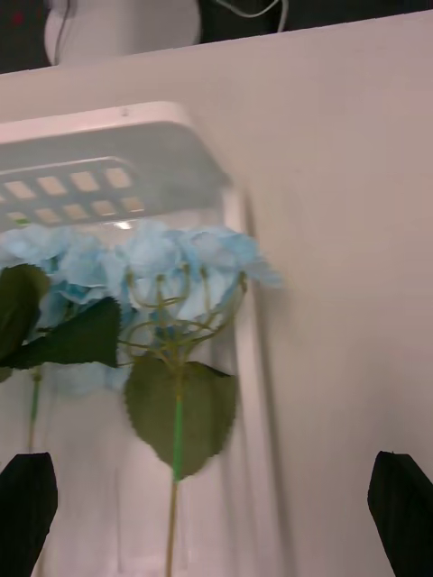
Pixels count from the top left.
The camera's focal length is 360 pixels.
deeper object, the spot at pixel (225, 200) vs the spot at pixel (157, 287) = spot at pixel (225, 200)
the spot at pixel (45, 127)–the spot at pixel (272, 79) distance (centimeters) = 23.4
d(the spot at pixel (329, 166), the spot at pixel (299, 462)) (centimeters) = 25.9
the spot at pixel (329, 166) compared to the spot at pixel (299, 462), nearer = spot at pixel (299, 462)
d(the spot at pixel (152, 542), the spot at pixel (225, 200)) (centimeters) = 27.3
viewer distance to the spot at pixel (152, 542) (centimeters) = 27.0
